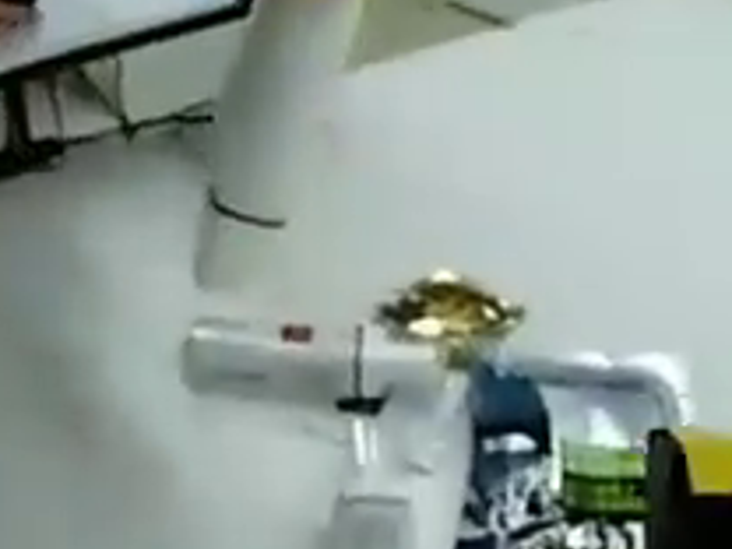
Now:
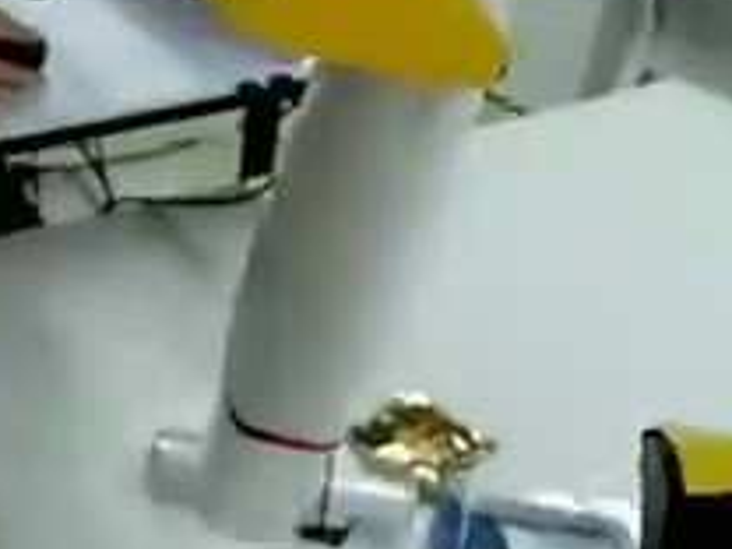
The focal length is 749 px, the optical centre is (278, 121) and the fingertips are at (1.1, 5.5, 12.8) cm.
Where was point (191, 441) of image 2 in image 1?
[225, 329]
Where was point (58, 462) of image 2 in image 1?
[95, 363]
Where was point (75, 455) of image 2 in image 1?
[111, 354]
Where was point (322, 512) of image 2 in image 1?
[356, 383]
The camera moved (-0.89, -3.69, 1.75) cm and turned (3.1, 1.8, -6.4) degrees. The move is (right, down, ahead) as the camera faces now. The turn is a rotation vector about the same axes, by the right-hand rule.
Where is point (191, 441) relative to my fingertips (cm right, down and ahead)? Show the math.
In image 1: (225, 329)
Lens distortion: too large to triangulate
Depth by eye: about 32.7 cm
Right of the camera: about -4.1 cm
Down from the camera: about 15.0 cm
Offset = (right, down, depth) - fingertips = (-4.1, 15.0, 32.7) - (1.1, 5.5, 12.8) = (-5.2, 9.5, 19.9) cm
Would the fingertips close on that exact spot? no
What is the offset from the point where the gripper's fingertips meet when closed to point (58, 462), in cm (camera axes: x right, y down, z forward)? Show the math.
In image 1: (95, 363)
Lens distortion: too large to triangulate
Depth by eye: about 33.3 cm
Right of the camera: about -10.9 cm
Down from the camera: about 17.0 cm
Offset = (right, down, depth) - fingertips = (-10.9, 17.0, 33.3) - (1.1, 5.5, 12.8) = (-12.0, 11.5, 20.5) cm
Would the fingertips close on that exact spot? no
